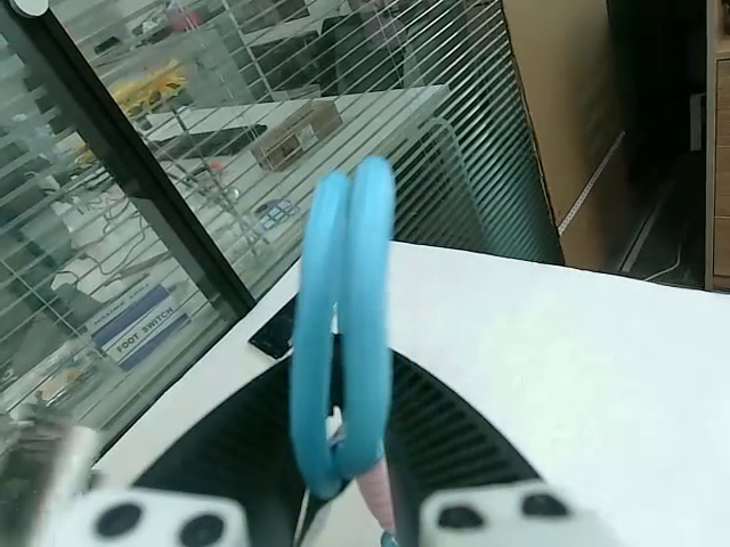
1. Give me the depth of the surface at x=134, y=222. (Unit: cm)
66.0 cm
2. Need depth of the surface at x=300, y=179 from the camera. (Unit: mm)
804 mm
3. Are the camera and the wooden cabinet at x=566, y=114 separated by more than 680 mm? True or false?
True
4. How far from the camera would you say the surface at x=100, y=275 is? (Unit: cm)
64.9 cm
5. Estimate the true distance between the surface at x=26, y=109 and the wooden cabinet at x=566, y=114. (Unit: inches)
40.3 in
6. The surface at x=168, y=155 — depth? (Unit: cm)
66.5 cm
